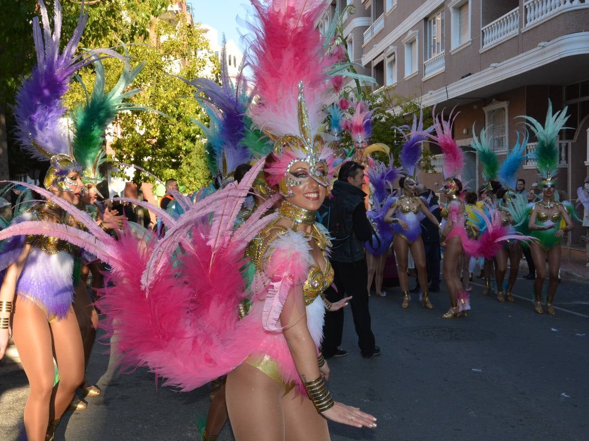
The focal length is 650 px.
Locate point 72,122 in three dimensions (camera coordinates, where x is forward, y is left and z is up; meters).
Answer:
(4.66, 1.61, 0.71)

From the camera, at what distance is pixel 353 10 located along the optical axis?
7.09m

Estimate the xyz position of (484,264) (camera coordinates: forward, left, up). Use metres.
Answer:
(11.30, -3.28, -0.76)

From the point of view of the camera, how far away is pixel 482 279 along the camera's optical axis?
535 inches

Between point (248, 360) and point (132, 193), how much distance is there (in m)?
6.27

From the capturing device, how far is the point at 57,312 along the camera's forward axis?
397cm

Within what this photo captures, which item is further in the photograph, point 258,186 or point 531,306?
point 531,306

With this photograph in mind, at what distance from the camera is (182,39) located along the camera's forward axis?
64.2 feet

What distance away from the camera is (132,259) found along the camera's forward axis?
9.63 ft

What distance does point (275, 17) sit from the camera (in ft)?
10.2

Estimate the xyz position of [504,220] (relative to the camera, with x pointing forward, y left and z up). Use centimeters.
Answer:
(1057, -340, 0)

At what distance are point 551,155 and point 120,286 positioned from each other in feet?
26.3

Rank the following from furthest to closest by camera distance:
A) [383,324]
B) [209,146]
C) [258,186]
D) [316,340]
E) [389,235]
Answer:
[389,235] → [383,324] → [209,146] → [258,186] → [316,340]

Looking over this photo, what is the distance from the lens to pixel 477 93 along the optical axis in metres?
22.5

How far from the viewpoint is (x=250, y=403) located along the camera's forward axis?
2862mm

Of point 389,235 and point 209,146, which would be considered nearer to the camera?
point 209,146

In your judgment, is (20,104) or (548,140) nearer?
(20,104)

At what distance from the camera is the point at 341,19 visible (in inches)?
226

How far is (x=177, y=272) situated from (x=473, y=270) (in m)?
11.1

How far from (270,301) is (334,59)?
132 centimetres

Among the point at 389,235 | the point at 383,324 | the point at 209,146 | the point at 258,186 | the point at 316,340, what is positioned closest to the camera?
the point at 316,340

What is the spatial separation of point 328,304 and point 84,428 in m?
2.63

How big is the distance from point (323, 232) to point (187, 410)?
289cm
